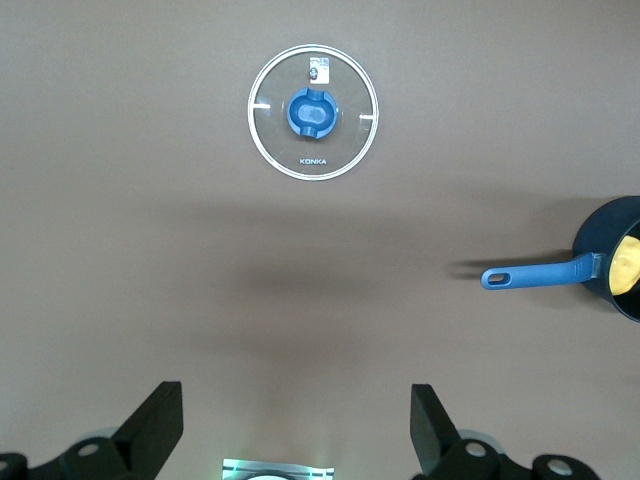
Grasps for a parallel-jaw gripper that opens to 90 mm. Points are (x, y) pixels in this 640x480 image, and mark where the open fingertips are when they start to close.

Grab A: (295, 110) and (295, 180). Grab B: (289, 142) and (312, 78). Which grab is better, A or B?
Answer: B

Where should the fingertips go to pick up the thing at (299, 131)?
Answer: [[280, 118], [343, 110]]

